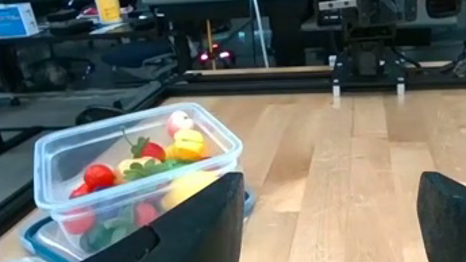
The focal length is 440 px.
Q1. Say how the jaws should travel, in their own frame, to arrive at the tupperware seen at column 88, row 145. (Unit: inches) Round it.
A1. 9 left, 5 down and 13 forward

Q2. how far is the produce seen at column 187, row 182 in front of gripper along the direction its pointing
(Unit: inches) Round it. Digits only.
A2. 9

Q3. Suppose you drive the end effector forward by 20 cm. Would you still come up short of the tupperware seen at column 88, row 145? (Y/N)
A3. Y

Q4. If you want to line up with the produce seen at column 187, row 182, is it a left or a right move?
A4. left

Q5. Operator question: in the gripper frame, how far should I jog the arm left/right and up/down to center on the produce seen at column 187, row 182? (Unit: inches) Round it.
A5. 4 left and 5 down

